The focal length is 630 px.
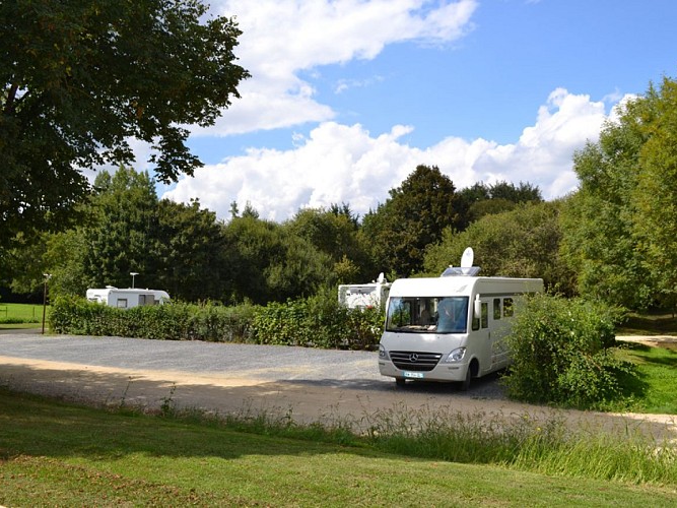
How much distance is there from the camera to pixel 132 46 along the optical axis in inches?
458

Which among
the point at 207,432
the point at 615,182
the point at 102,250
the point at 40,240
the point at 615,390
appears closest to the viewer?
the point at 207,432

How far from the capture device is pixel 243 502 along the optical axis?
4.50m

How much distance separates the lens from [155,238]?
44720 millimetres

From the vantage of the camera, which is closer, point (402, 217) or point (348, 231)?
point (402, 217)

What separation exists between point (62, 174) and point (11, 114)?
55.1 inches

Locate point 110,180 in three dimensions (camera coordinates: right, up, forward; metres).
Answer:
(-24.06, 7.75, 66.03)

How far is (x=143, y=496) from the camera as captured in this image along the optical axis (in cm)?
461

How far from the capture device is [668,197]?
1554 cm

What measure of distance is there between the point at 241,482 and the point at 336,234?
55.4 metres

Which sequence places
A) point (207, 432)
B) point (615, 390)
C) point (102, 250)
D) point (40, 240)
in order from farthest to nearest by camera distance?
1. point (102, 250)
2. point (40, 240)
3. point (615, 390)
4. point (207, 432)

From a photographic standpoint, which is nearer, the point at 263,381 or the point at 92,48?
the point at 92,48

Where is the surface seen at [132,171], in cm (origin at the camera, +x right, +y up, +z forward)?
(-2114, 848, 6431)

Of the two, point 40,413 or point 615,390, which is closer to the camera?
point 40,413

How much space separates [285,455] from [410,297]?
27.4 ft

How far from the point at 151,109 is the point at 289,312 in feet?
39.8

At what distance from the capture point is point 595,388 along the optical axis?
11.5m

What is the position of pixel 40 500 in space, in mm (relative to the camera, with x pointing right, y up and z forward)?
(-2185, -1803, 4583)

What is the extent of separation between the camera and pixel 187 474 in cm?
512

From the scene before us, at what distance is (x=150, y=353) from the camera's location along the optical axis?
22.2 meters

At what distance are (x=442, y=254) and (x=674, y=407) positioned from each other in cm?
3059

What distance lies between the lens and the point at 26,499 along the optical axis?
461 centimetres

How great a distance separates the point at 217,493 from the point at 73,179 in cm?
946
